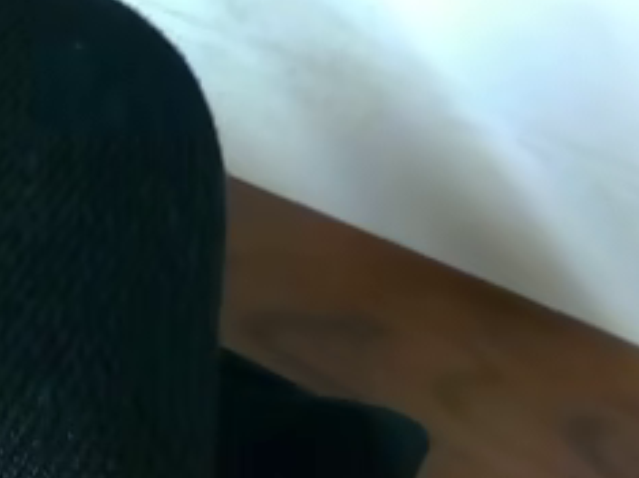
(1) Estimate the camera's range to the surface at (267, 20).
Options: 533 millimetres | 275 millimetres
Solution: 533 millimetres
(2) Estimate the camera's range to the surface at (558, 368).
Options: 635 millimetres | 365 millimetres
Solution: 635 millimetres
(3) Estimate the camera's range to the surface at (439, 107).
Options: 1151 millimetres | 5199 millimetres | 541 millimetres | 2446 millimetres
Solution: 541 millimetres
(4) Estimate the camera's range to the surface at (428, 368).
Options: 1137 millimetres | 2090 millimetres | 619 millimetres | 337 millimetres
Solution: 619 millimetres
